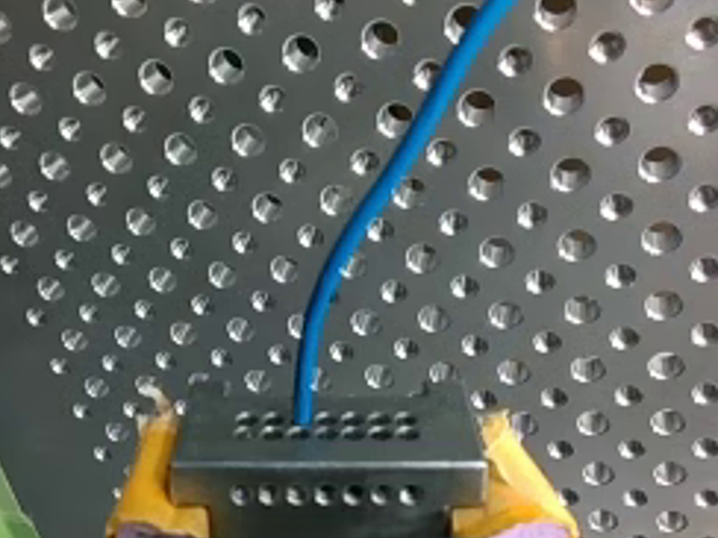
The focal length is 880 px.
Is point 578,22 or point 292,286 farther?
point 292,286

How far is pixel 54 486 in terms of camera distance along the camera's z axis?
13.04 inches

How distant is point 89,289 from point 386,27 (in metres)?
0.125

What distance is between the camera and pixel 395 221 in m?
0.240

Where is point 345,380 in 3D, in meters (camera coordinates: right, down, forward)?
(-0.004, 0.035, 0.273)

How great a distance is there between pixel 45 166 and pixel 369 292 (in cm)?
10.0

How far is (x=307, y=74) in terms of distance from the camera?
0.732 feet

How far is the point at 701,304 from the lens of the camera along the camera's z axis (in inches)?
9.26

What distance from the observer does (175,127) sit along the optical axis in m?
0.238

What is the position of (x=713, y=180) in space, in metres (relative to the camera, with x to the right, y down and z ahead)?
(0.084, -0.021, 0.218)

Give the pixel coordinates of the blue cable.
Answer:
[375, 213]

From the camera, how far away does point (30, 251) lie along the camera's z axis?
27.1 cm

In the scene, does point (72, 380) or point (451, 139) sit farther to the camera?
point (72, 380)

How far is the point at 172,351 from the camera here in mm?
281

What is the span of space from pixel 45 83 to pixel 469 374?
14.5cm

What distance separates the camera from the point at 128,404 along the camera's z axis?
300mm

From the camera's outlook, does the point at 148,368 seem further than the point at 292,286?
Yes

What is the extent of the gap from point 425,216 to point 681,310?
7.1 centimetres
